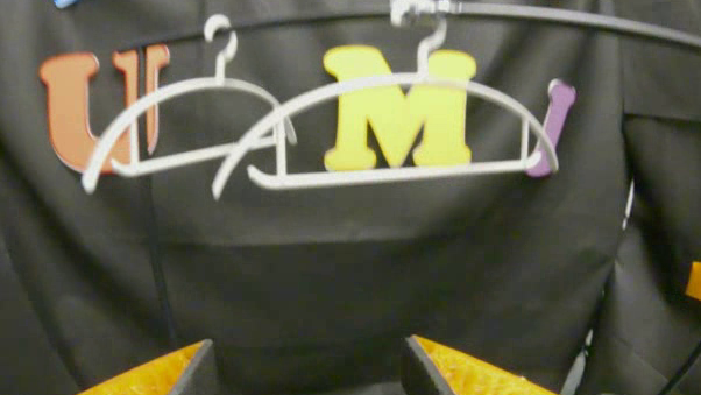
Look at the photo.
From where the camera sits, does the surface at (89,288) lie nearer than the surface at (507,362)? Return a boolean.
Answer:
true
Please tell me the depth of the surface at (395,308) as seen from the camera.
Answer:
86.5 cm
Which is nearer to us in this shot, the surface at (307,9) or the surface at (234,334)?
Answer:
the surface at (307,9)
Distance, the surface at (89,288) to the surface at (307,9)?
Answer:
87.7 cm
how far away is the surface at (413,68) from the camera in this shot
Answer:
73.7 cm
